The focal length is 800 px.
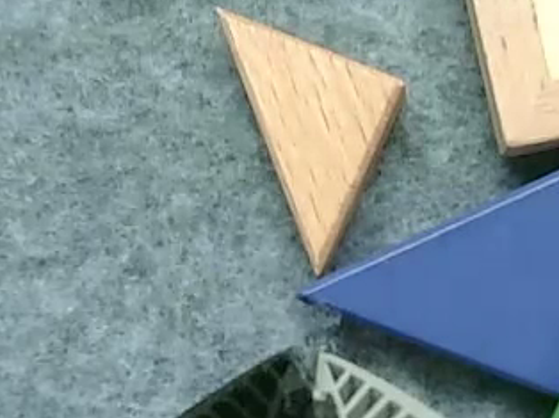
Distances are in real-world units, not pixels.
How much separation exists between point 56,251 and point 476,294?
0.241 ft

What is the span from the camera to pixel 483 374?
131 mm

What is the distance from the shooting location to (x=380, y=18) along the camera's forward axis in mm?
141

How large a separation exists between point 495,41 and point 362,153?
0.028 meters

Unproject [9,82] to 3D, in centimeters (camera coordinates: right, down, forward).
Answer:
(-4.8, -2.3, 15.0)

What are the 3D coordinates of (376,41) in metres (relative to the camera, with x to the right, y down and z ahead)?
(0.017, -0.029, 0.141)

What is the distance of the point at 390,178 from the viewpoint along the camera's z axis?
5.42 inches

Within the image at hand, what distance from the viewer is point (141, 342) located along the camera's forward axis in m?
0.141

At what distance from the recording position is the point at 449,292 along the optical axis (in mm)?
124

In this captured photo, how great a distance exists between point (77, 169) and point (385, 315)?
0.200ft

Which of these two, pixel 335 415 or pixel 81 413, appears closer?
pixel 335 415

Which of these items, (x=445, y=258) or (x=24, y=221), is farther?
(x=24, y=221)

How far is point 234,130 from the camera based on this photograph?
143mm

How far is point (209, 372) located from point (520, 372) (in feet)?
0.172

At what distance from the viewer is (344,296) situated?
127 mm

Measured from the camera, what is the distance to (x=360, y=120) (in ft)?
0.433

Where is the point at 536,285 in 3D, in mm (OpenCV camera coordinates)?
(40, 12, 123)

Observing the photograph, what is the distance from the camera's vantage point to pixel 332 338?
136 mm

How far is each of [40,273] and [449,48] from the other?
0.268ft

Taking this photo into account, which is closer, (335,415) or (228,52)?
(335,415)

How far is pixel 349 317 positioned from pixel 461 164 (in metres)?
0.033
